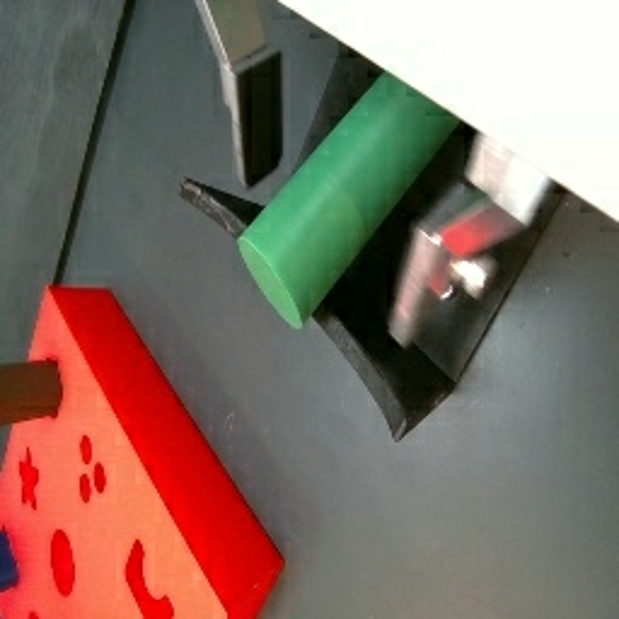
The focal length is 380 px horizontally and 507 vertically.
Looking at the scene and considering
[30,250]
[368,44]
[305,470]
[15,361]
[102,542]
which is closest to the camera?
[368,44]

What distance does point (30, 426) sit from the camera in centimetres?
30.2

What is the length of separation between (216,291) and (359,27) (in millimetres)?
196

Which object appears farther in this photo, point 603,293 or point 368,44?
point 603,293

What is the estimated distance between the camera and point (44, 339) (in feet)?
0.948

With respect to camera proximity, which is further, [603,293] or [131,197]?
[131,197]

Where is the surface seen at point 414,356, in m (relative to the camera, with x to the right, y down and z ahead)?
(0.048, 0.014, 0.162)

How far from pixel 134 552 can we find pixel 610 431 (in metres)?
0.251

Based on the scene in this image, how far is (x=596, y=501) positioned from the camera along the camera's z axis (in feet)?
0.482

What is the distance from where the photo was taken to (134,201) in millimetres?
309

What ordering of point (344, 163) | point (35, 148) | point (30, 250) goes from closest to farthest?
point (344, 163) → point (35, 148) → point (30, 250)

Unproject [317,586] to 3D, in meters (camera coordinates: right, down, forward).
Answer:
(0.009, 0.118, 0.215)

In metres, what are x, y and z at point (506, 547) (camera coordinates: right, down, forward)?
(0.089, 0.077, 0.164)

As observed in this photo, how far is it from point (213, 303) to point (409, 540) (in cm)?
16.2

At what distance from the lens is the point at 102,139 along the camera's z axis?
0.334m

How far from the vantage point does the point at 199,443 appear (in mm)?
258

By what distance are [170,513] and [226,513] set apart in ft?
0.112

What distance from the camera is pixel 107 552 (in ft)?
0.793

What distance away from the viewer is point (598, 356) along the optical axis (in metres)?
0.146

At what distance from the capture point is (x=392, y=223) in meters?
0.183

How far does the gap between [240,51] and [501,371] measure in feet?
0.467

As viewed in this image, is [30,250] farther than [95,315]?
Yes

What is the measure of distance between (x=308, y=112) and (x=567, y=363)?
16.0cm
